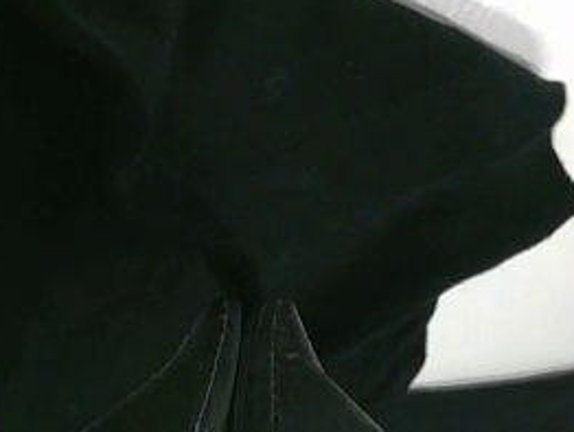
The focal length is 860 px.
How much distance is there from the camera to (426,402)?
12.08 inches

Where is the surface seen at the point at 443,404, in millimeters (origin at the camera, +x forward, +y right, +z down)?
(319, 58, 70)

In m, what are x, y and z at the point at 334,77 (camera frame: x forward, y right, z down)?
(0.165, 0.009, -0.027)

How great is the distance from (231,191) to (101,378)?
1.87 inches

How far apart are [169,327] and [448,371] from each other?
0.155 meters

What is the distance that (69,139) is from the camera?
0.136m

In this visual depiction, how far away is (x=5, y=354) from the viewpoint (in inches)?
6.05

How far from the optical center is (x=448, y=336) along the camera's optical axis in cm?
28.4

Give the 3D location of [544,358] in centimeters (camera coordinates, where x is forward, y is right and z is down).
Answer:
(36.9, 11.1, 6.1)

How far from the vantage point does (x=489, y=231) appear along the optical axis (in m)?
0.236

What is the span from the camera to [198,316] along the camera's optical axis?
0.181 metres

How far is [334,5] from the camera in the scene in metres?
0.153

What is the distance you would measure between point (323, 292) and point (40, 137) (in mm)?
92

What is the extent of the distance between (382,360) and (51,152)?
140 millimetres

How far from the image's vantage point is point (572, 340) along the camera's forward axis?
1.239 feet

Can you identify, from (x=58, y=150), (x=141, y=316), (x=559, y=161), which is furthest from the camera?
(x=559, y=161)

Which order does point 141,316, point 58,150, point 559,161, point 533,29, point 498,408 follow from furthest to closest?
point 498,408 > point 559,161 > point 533,29 > point 141,316 > point 58,150

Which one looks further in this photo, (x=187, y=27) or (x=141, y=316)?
(x=141, y=316)

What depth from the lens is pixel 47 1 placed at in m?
0.115

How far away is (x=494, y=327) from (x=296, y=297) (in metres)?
0.131

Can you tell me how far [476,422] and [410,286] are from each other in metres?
0.152
